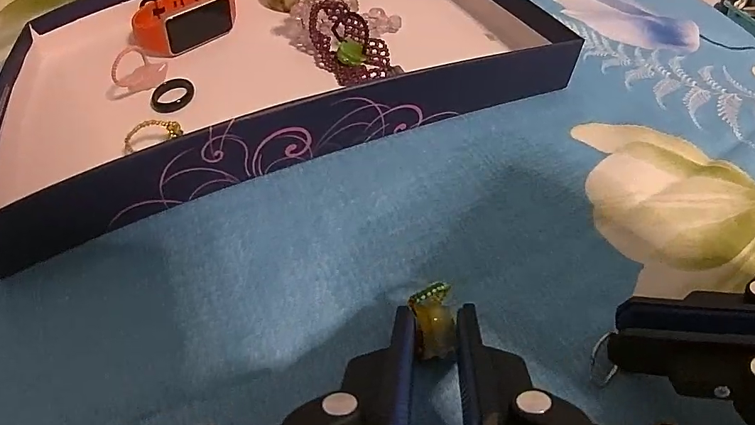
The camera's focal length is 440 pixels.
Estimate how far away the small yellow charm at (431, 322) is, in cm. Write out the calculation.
Actual size ≈ 2.2 cm
Opposite edges: (427, 287), (437, 359)
Size in the image = sqrt((437 - 427)^2 + (359 - 287)^2) = 73 px
Distance = focal length * actual size / size in the image = 440 * 2.2 / 73 = 13.3 cm
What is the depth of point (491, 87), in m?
0.194
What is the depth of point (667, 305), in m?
0.118
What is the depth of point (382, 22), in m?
0.233
